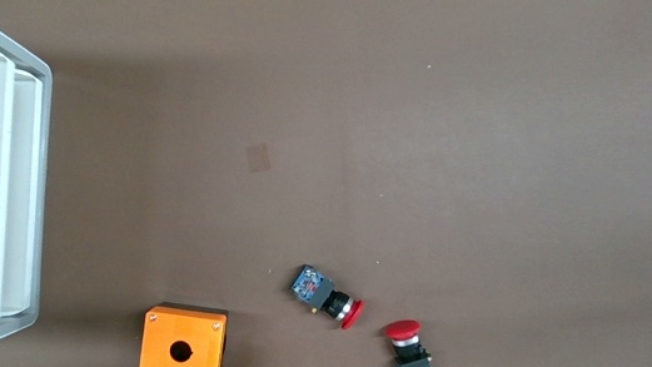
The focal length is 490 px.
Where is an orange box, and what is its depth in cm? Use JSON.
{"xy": [183, 337], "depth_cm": 48.0}
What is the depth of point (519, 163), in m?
0.538
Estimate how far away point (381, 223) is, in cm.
53.8
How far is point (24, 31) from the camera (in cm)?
53.1
